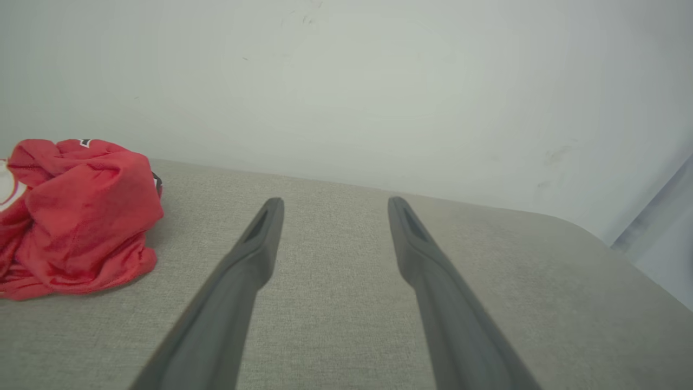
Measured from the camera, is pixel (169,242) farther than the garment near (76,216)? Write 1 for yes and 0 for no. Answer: 1
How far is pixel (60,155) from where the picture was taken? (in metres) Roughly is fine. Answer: Roughly 0.23 m.
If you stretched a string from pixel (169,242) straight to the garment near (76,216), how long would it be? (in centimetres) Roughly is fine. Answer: Around 9 cm.
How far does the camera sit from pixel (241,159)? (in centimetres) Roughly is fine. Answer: The camera is 61 cm from pixel (241,159).
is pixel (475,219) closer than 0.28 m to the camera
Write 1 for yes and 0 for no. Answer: 0
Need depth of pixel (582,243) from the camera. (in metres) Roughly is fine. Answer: Approximately 0.50 m.
